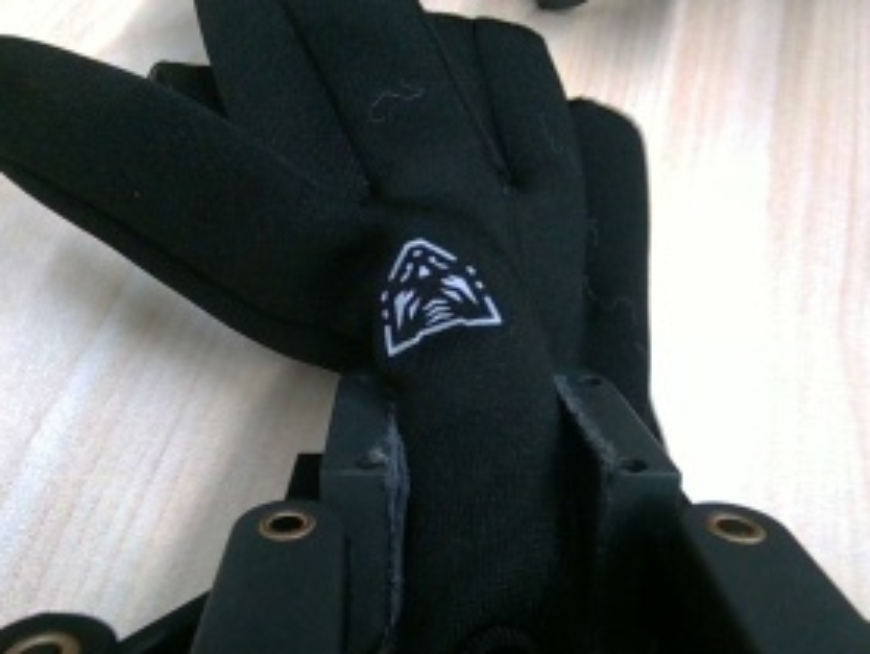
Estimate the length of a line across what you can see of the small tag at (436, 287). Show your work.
Real size ≈ 1.3 cm
Endpoints: (383, 303), (476, 276)
Size in the image = √((476 - 383)² + (303 - 276)²) = 97 px
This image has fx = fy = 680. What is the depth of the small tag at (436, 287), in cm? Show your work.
Distance from the camera = focal length · real size / size in the image = 680 · 1.3 / 97 = 9.1 cm
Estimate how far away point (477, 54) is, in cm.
13.6
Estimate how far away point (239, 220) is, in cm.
9.6
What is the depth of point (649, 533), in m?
0.076
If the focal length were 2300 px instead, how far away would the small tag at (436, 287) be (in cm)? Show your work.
Distance from the camera = focal length · real size / size in the image = 2300 · 1.3 / 97 = 30.8 cm
